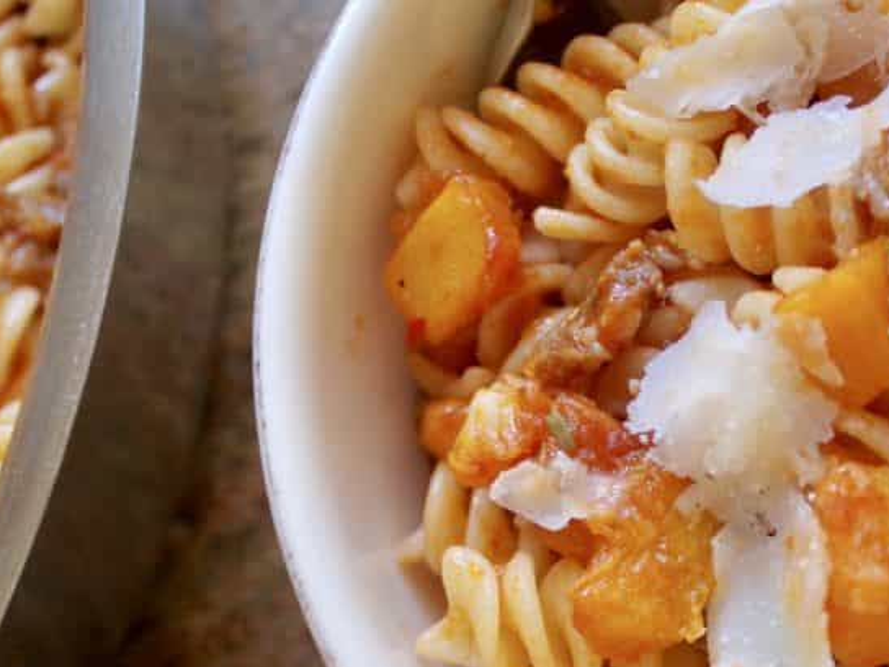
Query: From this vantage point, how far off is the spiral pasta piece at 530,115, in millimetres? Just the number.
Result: 328
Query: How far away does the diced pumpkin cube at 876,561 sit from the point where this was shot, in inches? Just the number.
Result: 11.5
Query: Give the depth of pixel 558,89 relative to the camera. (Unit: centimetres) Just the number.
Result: 32.9
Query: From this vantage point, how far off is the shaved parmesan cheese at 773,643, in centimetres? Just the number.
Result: 29.8
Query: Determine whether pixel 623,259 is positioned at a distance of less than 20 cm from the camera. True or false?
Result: False
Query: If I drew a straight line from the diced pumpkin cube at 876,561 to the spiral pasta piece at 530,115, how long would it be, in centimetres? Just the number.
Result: 7.5
